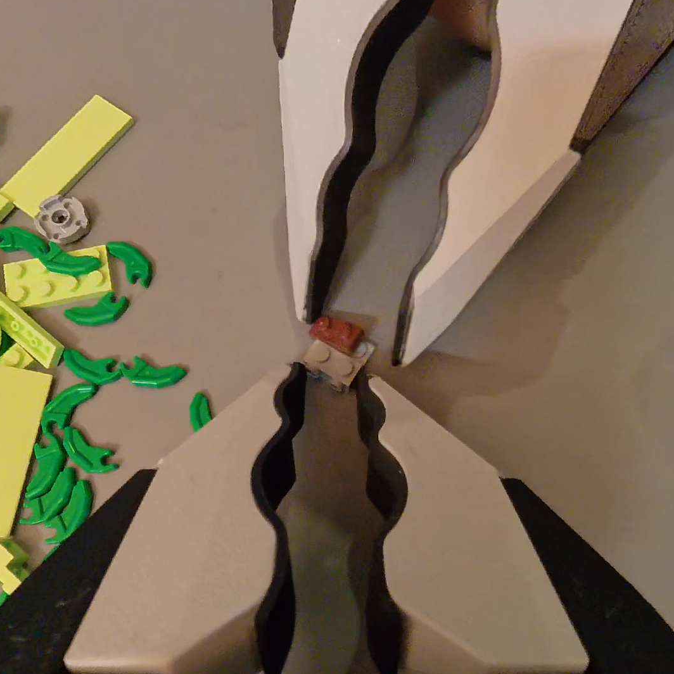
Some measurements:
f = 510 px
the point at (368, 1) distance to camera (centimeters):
12.7
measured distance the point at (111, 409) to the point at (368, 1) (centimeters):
12.3
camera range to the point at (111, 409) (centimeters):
15.3
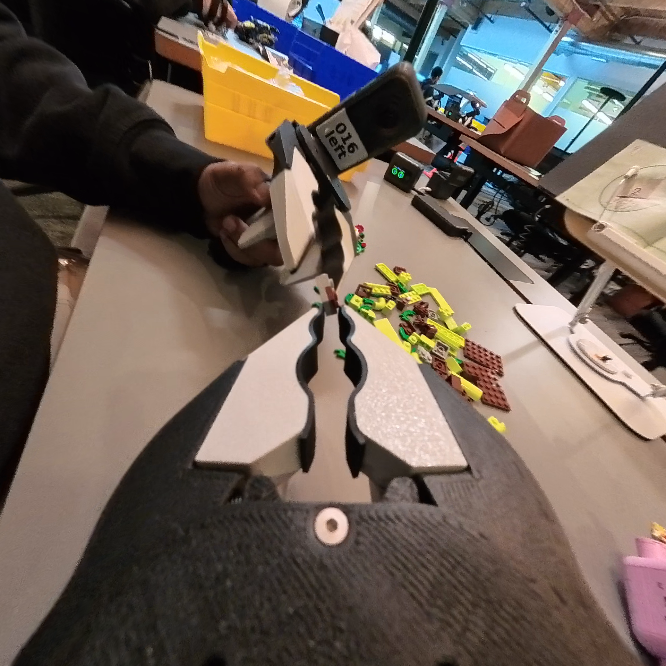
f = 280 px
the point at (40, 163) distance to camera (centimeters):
21.6
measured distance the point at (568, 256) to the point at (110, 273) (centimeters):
238.2
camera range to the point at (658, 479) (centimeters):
28.6
